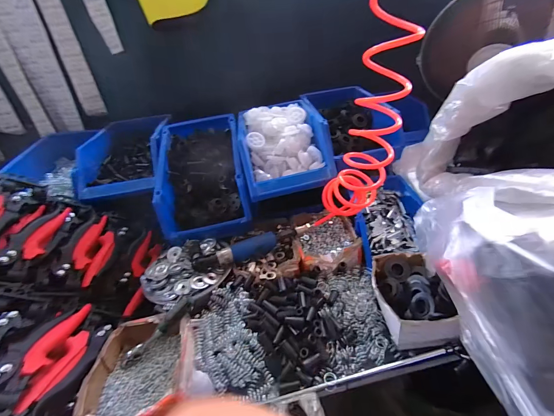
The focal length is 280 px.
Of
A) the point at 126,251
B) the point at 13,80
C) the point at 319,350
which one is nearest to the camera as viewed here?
the point at 319,350

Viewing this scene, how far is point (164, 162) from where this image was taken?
0.674 m

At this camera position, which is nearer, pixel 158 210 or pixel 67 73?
pixel 158 210

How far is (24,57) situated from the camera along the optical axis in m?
0.794

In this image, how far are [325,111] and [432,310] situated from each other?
592 mm

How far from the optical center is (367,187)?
0.516 meters

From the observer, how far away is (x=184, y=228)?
24.37 inches

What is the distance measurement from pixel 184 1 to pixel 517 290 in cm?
94.5

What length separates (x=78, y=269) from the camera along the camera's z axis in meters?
0.551

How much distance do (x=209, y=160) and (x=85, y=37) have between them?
1.742 ft

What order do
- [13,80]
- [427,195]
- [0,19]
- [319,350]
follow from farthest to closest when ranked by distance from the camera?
[13,80] > [0,19] > [427,195] > [319,350]

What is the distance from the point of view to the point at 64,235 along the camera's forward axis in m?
0.576

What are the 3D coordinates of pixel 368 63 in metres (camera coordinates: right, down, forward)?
(0.142, -0.223, 0.411)

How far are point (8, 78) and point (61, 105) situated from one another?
132 millimetres

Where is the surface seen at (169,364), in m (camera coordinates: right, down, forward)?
(-0.174, 0.254, 0.470)

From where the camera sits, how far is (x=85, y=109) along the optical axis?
0.873 meters

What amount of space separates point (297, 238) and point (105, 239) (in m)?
0.415

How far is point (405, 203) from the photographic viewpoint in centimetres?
61.2

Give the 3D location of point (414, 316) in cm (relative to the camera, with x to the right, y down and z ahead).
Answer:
(22.5, 17.5, 44.6)

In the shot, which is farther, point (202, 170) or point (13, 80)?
point (13, 80)

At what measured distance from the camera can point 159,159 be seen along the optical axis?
671 millimetres

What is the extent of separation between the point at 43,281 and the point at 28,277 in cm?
2.3
